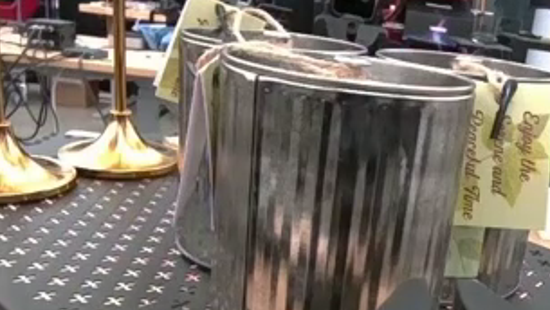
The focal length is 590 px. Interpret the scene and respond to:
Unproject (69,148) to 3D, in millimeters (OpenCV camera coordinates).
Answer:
(-116, -2, 367)

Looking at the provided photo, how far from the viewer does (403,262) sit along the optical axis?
0.520ft

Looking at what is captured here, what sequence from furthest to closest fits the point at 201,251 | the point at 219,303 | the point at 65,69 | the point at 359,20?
the point at 65,69 > the point at 359,20 > the point at 201,251 > the point at 219,303

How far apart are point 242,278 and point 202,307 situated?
50 mm

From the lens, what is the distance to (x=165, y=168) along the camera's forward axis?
347mm

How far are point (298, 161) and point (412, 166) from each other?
30 mm

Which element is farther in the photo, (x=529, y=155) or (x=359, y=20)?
(x=359, y=20)

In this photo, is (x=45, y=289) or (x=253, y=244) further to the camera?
(x=45, y=289)

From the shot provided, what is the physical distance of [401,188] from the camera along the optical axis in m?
0.15

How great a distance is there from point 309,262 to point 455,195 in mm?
47

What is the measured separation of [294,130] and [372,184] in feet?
0.08

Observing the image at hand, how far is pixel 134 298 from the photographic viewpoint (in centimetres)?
21.8

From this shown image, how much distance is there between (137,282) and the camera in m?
0.23

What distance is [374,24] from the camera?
22.32 inches

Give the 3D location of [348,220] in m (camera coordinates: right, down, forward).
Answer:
(0.020, 0.018, 0.154)

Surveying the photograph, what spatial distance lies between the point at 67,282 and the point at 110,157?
12.8 cm

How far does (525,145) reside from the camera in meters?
0.19

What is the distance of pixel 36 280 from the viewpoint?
227mm

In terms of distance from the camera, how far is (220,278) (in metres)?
0.18

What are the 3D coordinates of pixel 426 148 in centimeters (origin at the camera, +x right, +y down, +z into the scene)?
(4.0, -0.2, 15.1)

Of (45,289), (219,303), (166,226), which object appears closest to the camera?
(219,303)

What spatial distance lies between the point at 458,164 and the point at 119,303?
0.13 meters
